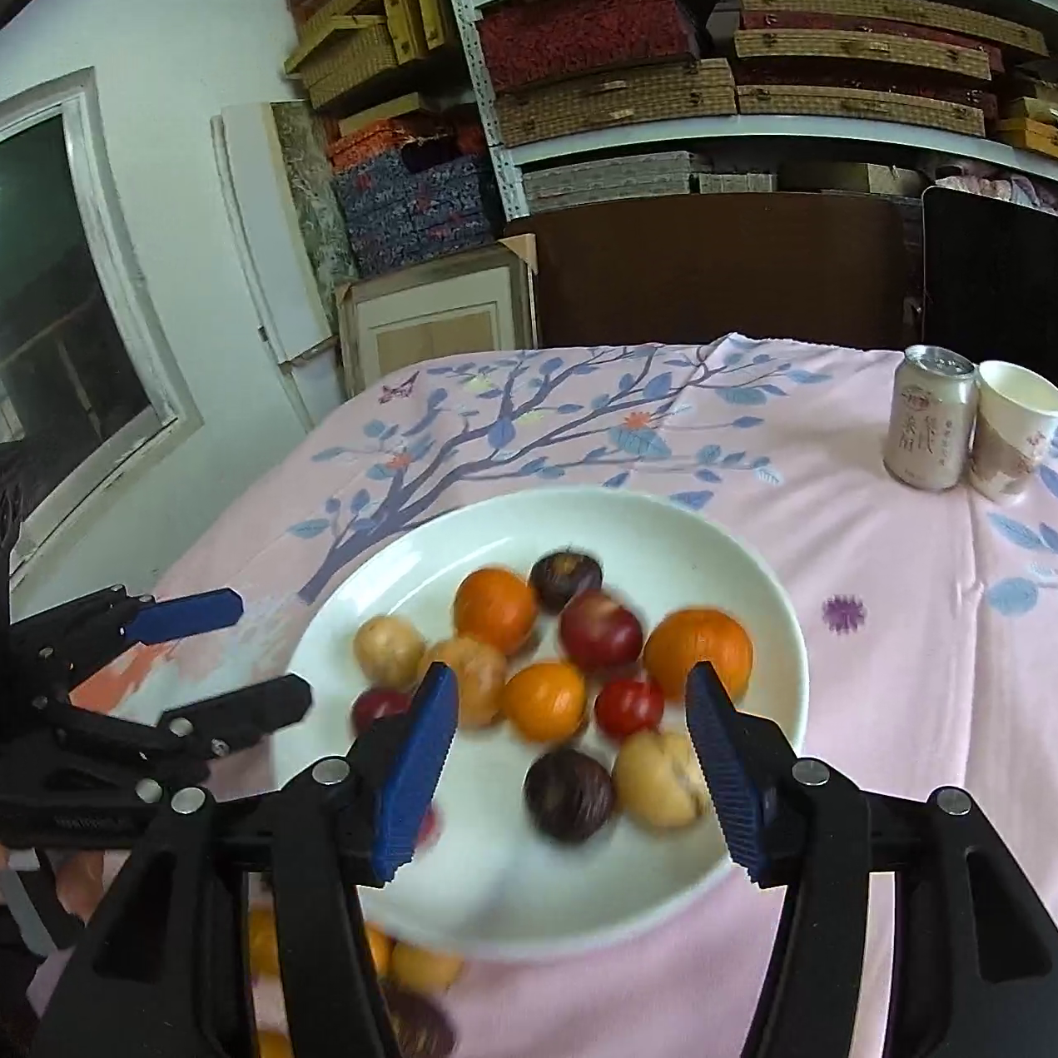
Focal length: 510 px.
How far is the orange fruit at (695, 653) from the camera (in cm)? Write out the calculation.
Physical size ~ 4.6 cm
Edges: (643, 653), (753, 655)
Size in the image = sqrt((753 - 643)**2 + (655 - 653)**2) = 110 px
Depth = focal length * physical size / size in the image = 510 * 4.6 / 110 = 21.3 cm
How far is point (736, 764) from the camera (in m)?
0.083
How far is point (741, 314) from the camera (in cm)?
97.7
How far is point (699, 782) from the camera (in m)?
0.167
